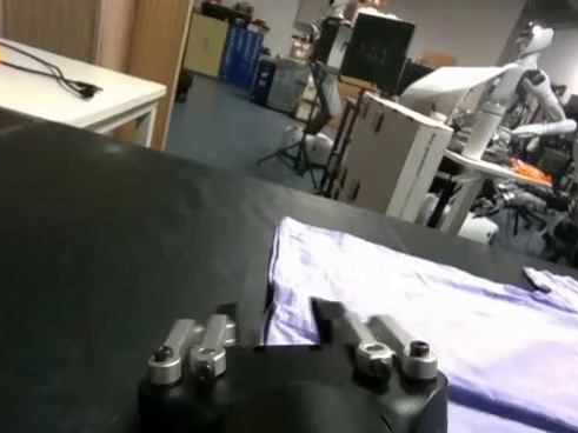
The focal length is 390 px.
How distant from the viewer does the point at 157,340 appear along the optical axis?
24.3 cm

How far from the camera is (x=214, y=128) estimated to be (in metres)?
4.033

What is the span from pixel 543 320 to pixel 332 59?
2.764 metres

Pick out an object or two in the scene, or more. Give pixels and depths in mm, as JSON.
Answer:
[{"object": "shirt", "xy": [452, 318], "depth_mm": 374}]

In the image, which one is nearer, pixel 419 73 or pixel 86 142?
pixel 86 142

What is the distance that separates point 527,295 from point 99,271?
0.457 m

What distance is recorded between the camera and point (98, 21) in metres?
1.565

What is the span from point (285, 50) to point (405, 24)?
15.388 ft

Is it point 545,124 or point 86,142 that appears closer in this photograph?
point 86,142

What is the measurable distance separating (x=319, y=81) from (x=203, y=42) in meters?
4.096

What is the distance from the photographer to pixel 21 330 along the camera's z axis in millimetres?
217

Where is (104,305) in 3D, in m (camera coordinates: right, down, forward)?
(-0.126, 0.061, 0.255)

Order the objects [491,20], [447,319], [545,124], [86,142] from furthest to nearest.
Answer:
[491,20] > [545,124] > [86,142] > [447,319]

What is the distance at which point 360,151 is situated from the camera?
1.752 m

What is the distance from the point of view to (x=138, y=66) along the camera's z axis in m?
2.025

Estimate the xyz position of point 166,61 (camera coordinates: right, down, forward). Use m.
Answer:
(-0.613, -0.772, 1.889)

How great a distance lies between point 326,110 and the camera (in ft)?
11.132

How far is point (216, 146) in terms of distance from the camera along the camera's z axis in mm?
3470
